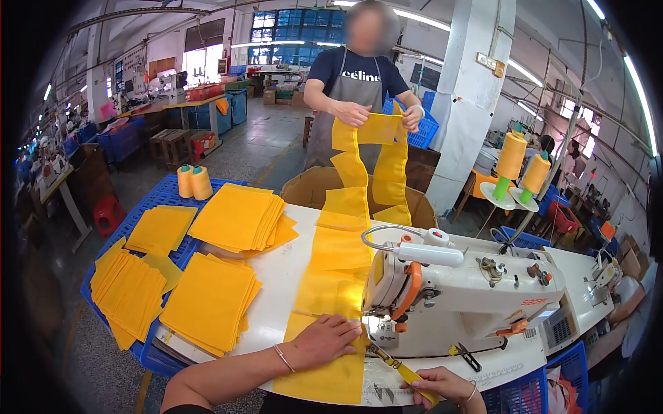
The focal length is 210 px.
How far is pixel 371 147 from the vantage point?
1.121 meters

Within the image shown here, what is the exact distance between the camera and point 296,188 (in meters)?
1.002

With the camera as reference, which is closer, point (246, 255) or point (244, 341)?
point (244, 341)

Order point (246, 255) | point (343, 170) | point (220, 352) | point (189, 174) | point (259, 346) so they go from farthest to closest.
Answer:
point (343, 170) → point (189, 174) → point (246, 255) → point (259, 346) → point (220, 352)

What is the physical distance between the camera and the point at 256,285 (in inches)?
16.07

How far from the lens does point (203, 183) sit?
22.34 inches

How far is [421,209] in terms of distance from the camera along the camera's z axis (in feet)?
3.386

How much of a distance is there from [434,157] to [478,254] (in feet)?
4.189

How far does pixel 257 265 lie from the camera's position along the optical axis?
46.8 centimetres

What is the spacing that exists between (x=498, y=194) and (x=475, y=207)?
5.915ft

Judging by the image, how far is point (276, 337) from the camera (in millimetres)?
350

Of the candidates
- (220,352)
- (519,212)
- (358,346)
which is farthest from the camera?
(519,212)

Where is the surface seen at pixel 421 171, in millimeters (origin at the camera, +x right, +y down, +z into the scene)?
(616, -282, 1507)

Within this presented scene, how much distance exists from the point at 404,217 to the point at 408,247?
0.705 metres

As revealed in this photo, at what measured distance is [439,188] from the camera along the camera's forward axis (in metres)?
1.838

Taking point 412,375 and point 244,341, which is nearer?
point 412,375

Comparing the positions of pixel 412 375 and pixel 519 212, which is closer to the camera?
pixel 412 375

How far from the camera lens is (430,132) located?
1.302 metres

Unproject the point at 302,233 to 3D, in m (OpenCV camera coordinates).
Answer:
(-0.104, 0.071, 0.586)

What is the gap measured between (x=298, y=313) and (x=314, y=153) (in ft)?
2.616

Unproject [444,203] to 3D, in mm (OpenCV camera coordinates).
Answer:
(1056, -53, 1951)

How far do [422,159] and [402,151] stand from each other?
2.595 ft

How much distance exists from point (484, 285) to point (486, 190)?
34.5 centimetres
